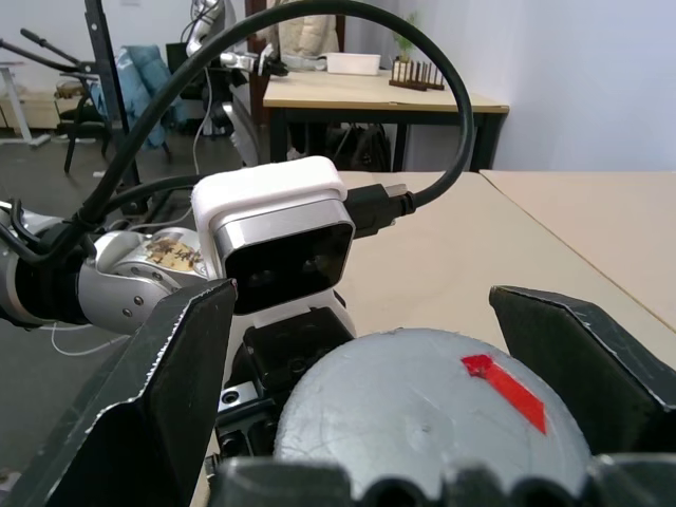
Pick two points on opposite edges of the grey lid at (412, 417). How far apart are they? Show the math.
Real span ≈ 4.6 cm
Edges: (281, 417), (571, 417)
Span in pixels = 571 − 281 = 290 px
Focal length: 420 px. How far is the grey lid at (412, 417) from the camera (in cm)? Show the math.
Depth = focal length × real span ÷ span in pixels = 420 × 4.6 ÷ 290 = 6.7 cm
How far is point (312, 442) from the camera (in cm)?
6.0
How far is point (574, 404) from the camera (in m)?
0.073
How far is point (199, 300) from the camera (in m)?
0.079
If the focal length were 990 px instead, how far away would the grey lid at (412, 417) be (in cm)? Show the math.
Depth = focal length × real span ÷ span in pixels = 990 × 4.6 ÷ 290 = 15.7 cm
